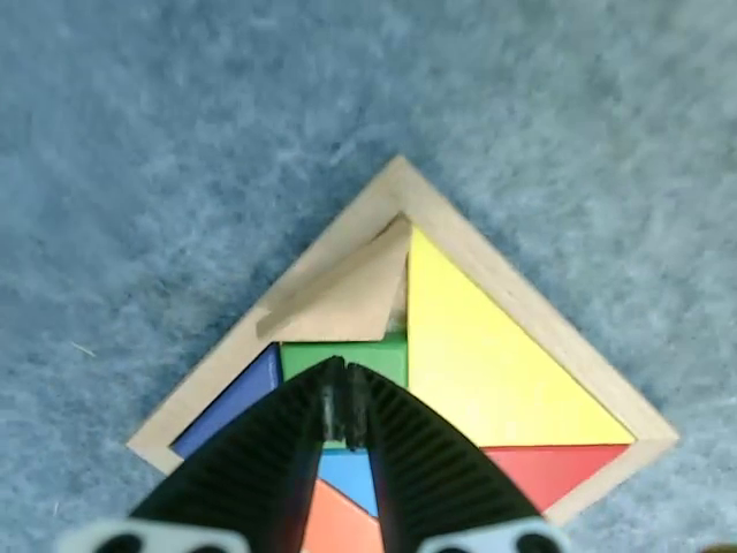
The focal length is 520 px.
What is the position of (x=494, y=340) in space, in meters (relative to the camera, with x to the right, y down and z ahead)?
(0.031, 0.018, 0.145)

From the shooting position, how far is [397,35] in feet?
0.413

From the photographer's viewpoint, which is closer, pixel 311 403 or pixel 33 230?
pixel 311 403

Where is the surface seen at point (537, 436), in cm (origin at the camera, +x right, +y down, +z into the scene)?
(4.6, 4.7, 15.5)

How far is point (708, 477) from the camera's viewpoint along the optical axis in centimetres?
17.2

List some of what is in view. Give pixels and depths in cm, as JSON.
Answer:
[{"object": "green square", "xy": [374, 356], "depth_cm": 14.6}, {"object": "tan wooden triangle", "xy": [351, 294], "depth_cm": 14.1}, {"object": "large yellow triangle", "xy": [472, 347], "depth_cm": 14.5}, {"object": "square wooden tray", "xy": [530, 304], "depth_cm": 14.1}]

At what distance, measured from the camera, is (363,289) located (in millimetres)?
140

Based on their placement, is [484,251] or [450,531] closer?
[450,531]

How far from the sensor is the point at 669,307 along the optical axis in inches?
5.94

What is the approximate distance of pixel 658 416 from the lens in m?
0.153

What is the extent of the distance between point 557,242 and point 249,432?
0.095 m

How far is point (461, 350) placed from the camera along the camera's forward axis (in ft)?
0.478

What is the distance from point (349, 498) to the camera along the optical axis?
163 millimetres

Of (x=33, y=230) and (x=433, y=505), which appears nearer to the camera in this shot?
(x=433, y=505)

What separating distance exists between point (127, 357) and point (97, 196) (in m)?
0.049

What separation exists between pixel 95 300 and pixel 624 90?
15.4cm

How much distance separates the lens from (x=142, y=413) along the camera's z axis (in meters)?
0.164

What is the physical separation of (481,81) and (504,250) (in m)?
0.045
